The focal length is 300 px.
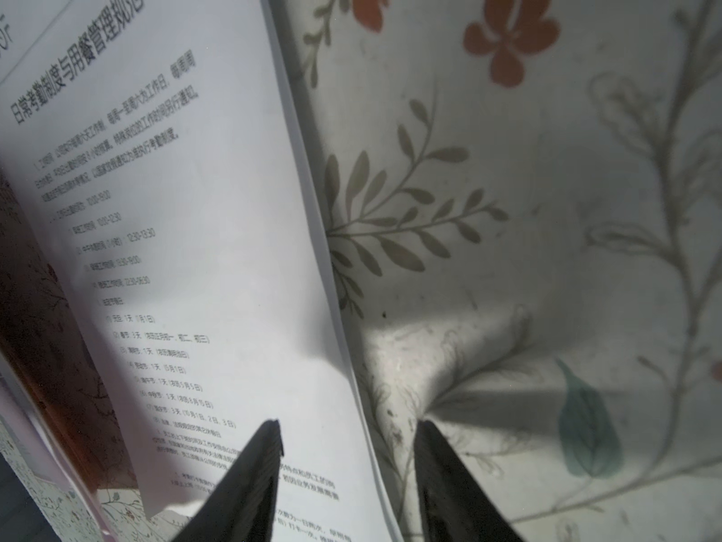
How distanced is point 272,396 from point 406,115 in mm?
118

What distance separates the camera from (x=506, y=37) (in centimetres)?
6.1

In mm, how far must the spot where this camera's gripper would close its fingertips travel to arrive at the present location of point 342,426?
29

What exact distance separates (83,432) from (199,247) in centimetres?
29.3

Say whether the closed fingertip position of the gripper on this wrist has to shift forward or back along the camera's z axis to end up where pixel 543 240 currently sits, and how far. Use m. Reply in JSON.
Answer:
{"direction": "back", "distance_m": 0.024}

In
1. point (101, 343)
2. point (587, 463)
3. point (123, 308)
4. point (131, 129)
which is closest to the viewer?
point (587, 463)

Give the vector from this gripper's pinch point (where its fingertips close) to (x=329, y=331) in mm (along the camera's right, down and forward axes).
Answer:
(-6, -29, 12)

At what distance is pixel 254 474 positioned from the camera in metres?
0.070

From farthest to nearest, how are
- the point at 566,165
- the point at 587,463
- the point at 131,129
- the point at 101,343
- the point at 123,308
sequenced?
1. the point at 101,343
2. the point at 123,308
3. the point at 131,129
4. the point at 587,463
5. the point at 566,165

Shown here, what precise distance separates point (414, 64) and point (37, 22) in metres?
0.154

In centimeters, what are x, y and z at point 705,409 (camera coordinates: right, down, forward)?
(7.6, 2.8, 7.1)

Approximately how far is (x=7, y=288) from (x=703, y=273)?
1.274 ft

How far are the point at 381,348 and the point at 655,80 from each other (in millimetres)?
85

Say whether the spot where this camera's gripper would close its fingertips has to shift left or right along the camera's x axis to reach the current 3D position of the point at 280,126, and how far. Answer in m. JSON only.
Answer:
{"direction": "left", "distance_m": 0.019}

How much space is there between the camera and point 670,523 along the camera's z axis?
0.083 metres

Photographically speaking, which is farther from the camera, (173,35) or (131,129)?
(131,129)

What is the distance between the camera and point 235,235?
109 millimetres

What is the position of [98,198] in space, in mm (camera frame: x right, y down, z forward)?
(-122, -32, 136)

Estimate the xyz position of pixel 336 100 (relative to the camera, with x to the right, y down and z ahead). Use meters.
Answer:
(-0.007, -0.042, 0.079)

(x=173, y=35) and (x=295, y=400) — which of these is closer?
(x=173, y=35)

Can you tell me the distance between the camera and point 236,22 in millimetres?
81

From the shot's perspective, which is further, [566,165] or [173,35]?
[173,35]

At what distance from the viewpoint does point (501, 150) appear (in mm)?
68

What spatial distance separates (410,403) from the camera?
4.11 inches

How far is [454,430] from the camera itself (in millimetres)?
101

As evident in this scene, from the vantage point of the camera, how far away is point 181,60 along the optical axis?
0.302ft

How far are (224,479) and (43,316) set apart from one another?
9.99 inches
